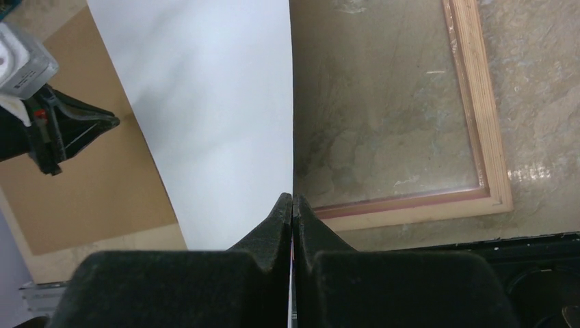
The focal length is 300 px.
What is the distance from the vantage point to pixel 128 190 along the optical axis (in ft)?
1.421

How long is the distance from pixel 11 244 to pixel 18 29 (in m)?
0.608

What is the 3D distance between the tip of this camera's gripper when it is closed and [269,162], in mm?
149

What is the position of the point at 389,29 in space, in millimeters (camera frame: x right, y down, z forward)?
(83, -124, 260)

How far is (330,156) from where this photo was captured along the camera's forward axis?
1.011 feet

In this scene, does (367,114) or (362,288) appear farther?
(367,114)

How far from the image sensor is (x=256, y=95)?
29.6 cm

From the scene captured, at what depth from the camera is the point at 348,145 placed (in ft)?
0.980

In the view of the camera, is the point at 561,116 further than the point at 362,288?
Yes

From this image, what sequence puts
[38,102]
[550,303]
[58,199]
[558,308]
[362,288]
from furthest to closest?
[58,199], [38,102], [550,303], [558,308], [362,288]

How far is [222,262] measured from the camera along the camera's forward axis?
33 mm

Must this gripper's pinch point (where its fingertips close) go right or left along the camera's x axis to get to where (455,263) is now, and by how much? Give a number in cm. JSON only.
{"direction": "right", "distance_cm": 2.0}

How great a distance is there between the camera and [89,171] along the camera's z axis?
1.489ft

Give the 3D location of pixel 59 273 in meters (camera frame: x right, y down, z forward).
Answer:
(-0.454, 0.201, 0.563)

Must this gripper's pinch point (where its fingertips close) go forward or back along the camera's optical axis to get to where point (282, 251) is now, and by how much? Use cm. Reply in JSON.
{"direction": "back", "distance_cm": 7.0}

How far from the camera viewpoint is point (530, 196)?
252mm

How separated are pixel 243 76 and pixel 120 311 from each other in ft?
0.962

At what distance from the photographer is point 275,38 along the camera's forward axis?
276 mm

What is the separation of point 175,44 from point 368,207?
0.921 feet

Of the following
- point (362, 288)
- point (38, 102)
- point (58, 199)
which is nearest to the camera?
point (362, 288)

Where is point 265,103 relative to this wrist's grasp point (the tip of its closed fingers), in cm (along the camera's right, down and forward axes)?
(-2.8, -7.9, 14.2)

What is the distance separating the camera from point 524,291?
0.239 meters

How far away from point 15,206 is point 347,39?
0.678m

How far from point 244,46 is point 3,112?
0.220 m

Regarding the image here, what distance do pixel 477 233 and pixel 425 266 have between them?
29.1 cm

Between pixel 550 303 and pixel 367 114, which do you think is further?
pixel 367 114

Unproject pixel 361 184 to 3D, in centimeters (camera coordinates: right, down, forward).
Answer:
(6.7, 1.5, 30.3)
